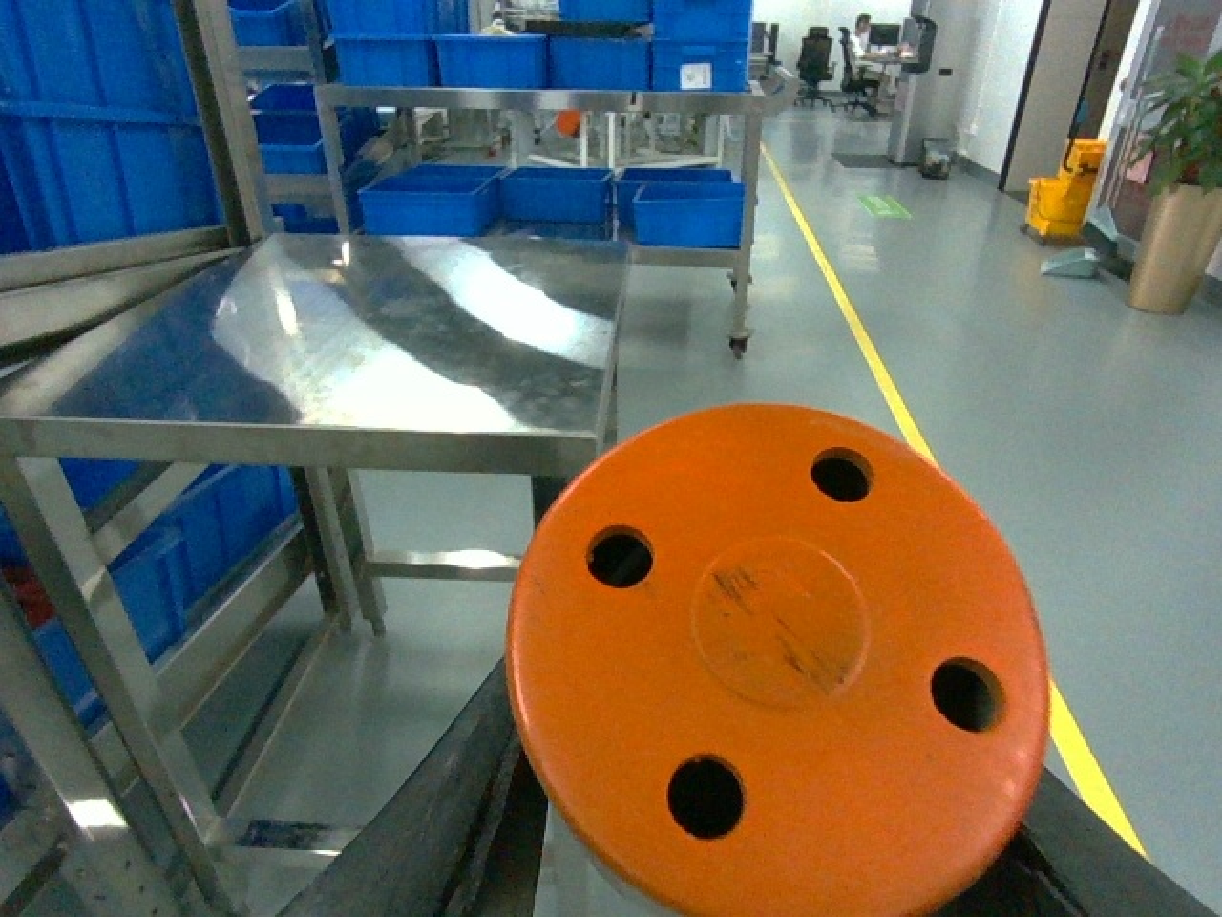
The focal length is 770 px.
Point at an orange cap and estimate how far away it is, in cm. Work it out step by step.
Location: (783, 640)
Endpoints: (508, 661), (1045, 661)
Apparent size = 1045 - 508 = 537 px
True size ~ 4.5 cm
Depth = focal length * true size / apparent size = 770 * 4.5 / 537 = 6.5 cm
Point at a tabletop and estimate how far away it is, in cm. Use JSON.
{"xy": [365, 365], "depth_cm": 72.5}
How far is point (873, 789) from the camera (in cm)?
6.2
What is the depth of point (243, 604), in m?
1.206
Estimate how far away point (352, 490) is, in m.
1.333
